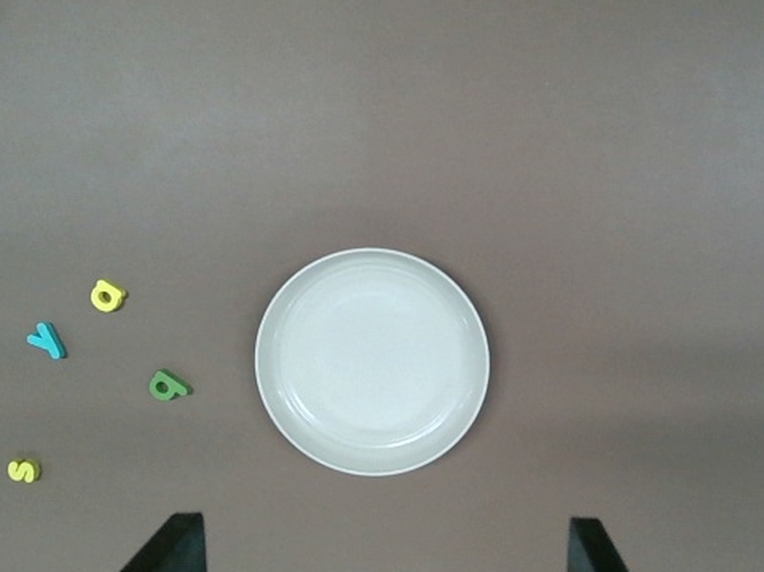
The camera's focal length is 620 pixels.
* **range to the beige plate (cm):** 54.1
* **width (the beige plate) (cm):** 19.9
